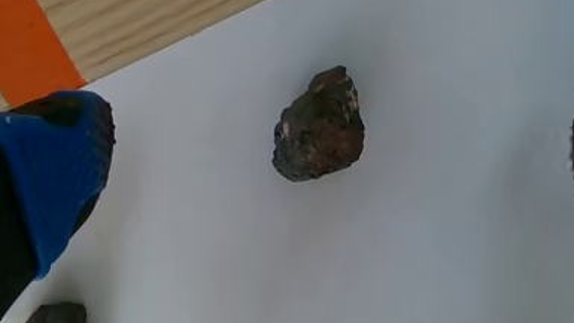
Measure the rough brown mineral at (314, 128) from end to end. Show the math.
Real size ≈ 1.9 cm
Endpoints: (303, 94), (329, 171)
Apparent size = sqrt((329 - 303)^2 + (171 - 94)^2) = 81 px
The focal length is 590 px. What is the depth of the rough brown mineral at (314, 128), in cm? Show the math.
Depth = focal length * real size / apparent size = 590 * 1.9 / 81 = 13.8 cm
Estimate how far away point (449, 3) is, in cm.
14.1
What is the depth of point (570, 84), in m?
0.15
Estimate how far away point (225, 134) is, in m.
0.15
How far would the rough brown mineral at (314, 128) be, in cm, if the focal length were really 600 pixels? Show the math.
Depth = focal length * real size / apparent size = 600 * 1.9 / 81 = 14.1 cm
